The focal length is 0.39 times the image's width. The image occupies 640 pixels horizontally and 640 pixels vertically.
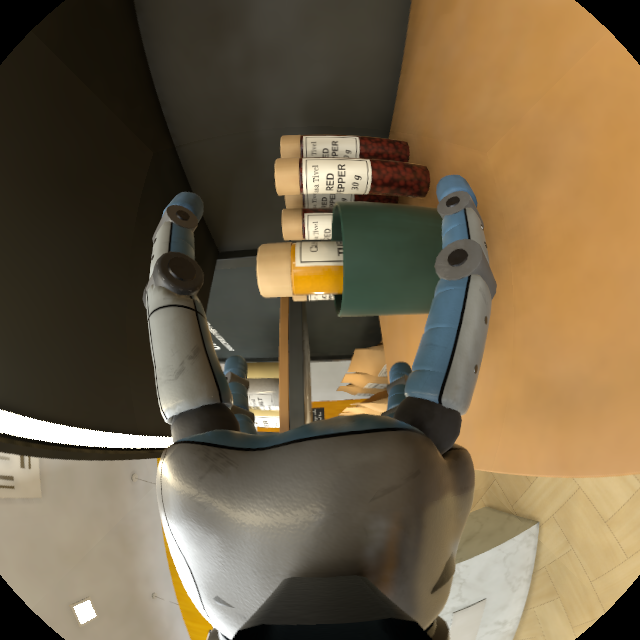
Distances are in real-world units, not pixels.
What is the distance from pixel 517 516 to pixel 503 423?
2.032 metres

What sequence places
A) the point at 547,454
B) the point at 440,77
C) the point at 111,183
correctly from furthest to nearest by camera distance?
the point at 111,183 → the point at 440,77 → the point at 547,454

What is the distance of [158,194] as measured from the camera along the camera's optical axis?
226mm

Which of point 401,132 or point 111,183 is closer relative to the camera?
point 111,183

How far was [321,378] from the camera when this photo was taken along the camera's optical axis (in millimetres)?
2630

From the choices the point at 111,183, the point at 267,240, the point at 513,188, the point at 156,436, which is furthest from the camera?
the point at 267,240

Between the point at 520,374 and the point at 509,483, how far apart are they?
6.672 feet

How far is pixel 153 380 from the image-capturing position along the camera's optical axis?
0.228 metres

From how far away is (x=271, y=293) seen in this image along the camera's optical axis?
14.8 cm

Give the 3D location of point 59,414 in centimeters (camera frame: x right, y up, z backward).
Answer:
(-18.3, -6.7, -9.3)

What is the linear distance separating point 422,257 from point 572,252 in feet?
0.260

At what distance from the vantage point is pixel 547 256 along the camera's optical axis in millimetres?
76

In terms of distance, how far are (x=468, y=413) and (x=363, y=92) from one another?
342 mm

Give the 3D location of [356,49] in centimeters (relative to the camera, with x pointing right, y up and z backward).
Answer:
(3.9, 29.1, -14.7)

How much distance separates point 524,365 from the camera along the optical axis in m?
0.095

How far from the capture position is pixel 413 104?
169 millimetres

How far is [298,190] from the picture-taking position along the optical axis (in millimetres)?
189

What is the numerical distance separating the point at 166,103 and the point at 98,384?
1.056 feet

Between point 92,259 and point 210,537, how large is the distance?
0.729ft

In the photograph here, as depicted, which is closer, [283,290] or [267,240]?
[283,290]

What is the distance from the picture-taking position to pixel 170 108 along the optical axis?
0.184 metres

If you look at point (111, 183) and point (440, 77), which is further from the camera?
point (111, 183)

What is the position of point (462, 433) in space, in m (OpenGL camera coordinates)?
(0.106, -0.084, -0.149)
